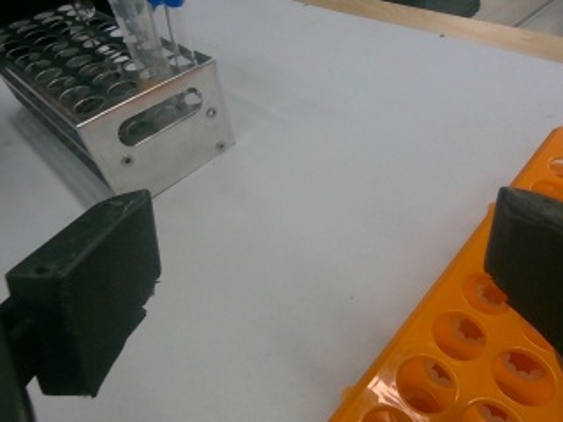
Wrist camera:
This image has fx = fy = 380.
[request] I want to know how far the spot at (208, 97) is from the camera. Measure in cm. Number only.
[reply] 27.6
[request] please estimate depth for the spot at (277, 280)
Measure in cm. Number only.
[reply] 22.0
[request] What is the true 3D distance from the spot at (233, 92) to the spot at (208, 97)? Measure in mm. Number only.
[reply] 104
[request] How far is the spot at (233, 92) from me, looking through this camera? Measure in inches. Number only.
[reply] 14.7
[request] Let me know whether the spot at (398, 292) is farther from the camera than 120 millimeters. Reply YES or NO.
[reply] YES.
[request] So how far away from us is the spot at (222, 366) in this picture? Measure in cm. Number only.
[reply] 19.1
